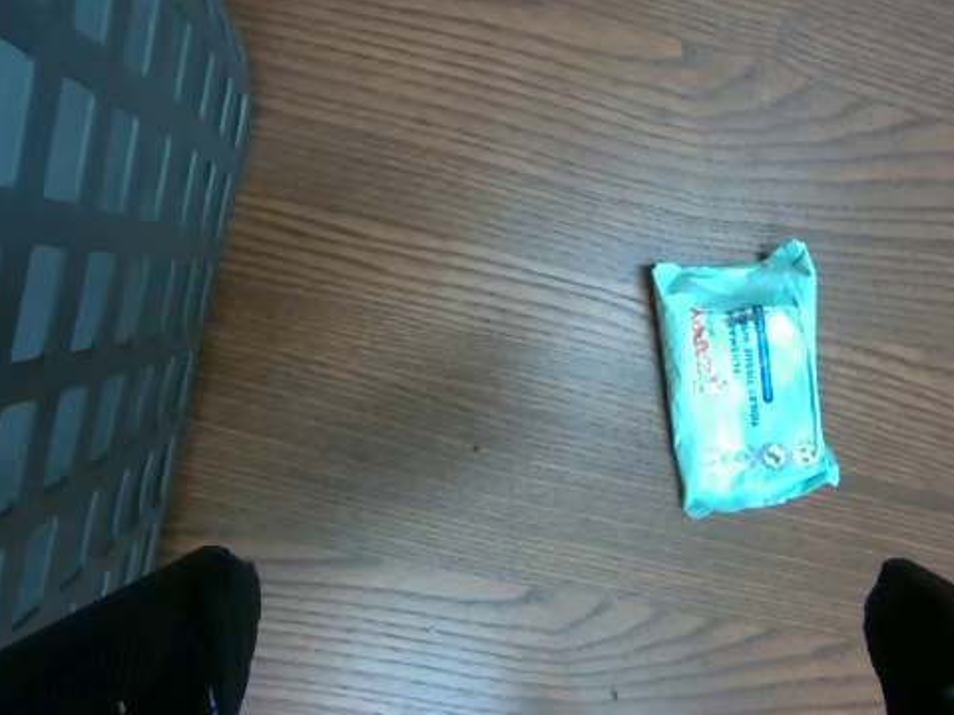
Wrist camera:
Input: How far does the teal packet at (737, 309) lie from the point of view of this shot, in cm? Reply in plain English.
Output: Around 31.0 centimeters.
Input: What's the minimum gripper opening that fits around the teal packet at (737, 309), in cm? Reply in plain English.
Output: 7.1 centimeters
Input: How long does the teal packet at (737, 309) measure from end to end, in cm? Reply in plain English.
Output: It's 12.0 centimeters long.
